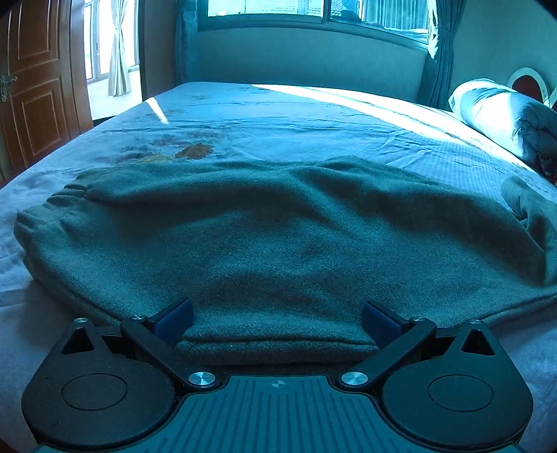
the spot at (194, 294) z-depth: 14.9 cm
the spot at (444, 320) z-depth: 13.1 cm
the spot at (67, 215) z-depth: 17.2 cm
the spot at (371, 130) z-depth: 47.8 cm
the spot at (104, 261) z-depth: 15.7 cm
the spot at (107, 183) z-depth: 20.8 cm
